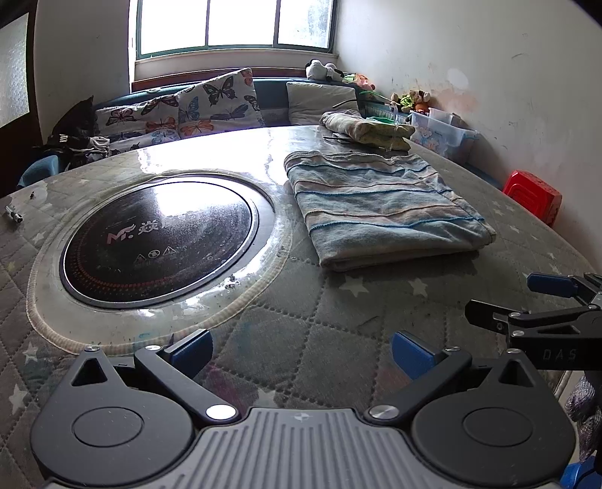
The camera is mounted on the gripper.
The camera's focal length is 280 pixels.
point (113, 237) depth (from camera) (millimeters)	260
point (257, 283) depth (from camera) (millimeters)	222
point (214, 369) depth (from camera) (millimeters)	161
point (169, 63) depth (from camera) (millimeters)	1832
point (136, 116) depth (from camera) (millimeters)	1381
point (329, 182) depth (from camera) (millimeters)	325
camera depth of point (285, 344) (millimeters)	181
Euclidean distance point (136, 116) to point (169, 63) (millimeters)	982
